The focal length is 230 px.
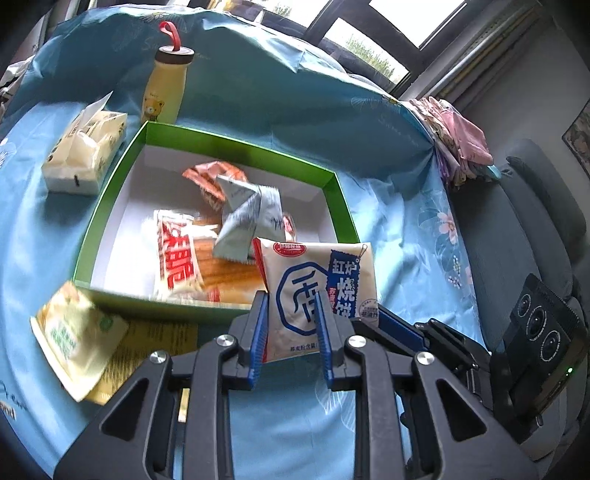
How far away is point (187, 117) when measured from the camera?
1.112ft

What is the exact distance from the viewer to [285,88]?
1.269 feet

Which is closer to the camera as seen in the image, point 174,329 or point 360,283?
point 360,283

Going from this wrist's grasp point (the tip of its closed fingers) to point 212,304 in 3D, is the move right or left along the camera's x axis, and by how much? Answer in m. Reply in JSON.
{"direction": "left", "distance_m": 0.057}

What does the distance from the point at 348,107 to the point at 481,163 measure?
0.564 metres

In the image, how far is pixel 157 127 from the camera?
0.204 m

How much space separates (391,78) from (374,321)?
5.032 feet

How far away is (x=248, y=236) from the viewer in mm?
185

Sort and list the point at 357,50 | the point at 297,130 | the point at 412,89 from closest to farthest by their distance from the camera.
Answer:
the point at 297,130
the point at 357,50
the point at 412,89

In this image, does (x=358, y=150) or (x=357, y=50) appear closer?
(x=358, y=150)

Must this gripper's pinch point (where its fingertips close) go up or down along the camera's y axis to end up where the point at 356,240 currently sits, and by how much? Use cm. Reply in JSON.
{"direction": "up", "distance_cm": 3.6}

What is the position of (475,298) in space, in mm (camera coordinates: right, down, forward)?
(593, 191, 560)

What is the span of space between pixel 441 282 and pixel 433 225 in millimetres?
173

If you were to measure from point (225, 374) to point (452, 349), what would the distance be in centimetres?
15.6

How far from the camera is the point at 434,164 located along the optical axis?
60.8 cm

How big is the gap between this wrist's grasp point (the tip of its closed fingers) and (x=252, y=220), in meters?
0.083

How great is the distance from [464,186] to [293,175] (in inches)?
30.78

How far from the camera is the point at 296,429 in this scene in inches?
6.64

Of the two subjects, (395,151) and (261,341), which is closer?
(261,341)

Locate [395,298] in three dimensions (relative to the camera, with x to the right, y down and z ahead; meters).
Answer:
(0.166, 0.097, 0.348)

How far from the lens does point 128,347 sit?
0.418 feet

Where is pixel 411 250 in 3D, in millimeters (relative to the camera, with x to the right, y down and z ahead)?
(255, 19, 458)

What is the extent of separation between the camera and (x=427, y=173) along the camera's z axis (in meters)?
0.612

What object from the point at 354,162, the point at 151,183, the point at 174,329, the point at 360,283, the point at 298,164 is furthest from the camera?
the point at 354,162

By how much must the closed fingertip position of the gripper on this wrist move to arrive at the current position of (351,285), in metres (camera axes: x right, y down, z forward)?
(0.034, -0.007, 0.006)

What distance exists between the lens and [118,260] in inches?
6.85

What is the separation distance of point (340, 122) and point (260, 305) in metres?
0.489
